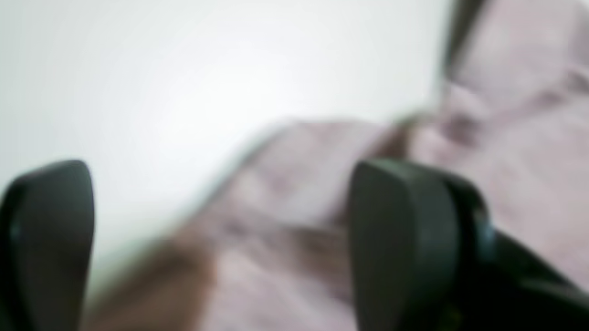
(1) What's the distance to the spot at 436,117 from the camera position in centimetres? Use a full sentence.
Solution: The spot at 436,117 lies at roughly 22.3 centimetres from the camera.
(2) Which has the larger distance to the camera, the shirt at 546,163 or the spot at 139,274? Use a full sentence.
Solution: Checking the shirt at 546,163 against the spot at 139,274, the farther from the camera turns out to be the shirt at 546,163.
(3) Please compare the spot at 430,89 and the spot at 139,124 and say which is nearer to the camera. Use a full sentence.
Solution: Between the spot at 139,124 and the spot at 430,89, the nearer to the camera turns out to be the spot at 139,124.
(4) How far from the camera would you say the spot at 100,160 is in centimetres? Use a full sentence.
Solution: The estimated depth of the spot at 100,160 from the camera is 15.3 centimetres.
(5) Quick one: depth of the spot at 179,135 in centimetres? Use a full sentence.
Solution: In camera coordinates, the spot at 179,135 has a depth of 16.7 centimetres.
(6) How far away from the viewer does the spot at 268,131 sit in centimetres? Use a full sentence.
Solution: From the viewpoint of this photo, the spot at 268,131 is 18.3 centimetres away.
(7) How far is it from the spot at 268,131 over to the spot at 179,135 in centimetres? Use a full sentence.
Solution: The distance separating the spot at 268,131 and the spot at 179,135 is roughly 3.4 centimetres.
